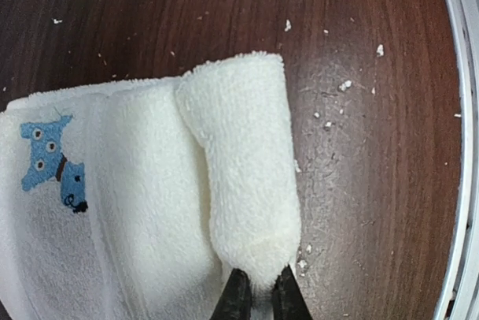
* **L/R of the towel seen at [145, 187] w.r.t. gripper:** left
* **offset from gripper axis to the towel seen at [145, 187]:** left by 4.0 cm, then up by 3.6 cm
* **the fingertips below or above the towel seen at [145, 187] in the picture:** below
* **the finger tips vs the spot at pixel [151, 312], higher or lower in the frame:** higher
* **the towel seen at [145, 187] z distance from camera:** 8.5 cm
